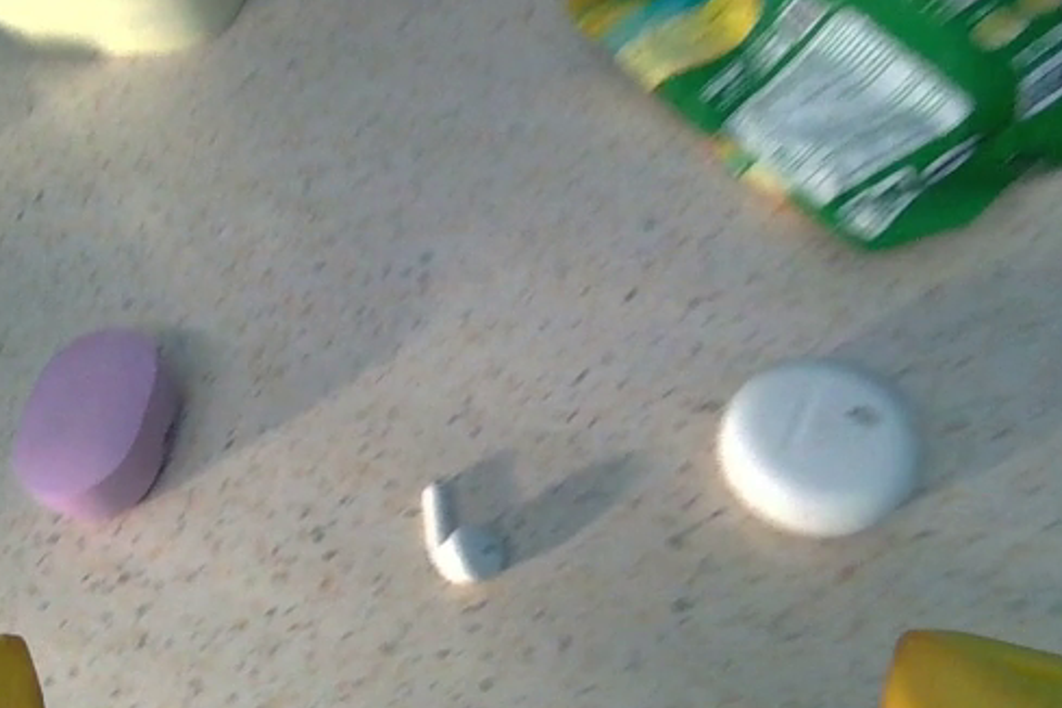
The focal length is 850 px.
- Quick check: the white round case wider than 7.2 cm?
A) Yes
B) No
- B
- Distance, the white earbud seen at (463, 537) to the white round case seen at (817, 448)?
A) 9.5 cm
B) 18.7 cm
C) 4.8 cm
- A
